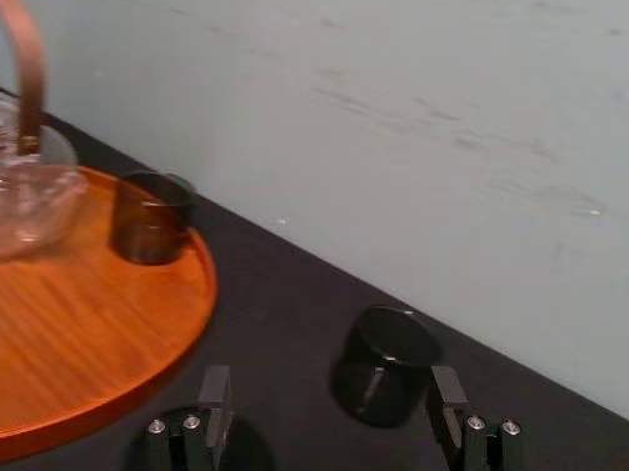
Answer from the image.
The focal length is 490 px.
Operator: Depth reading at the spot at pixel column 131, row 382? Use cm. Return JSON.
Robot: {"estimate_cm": 28.7}
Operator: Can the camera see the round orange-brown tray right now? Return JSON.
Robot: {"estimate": true}
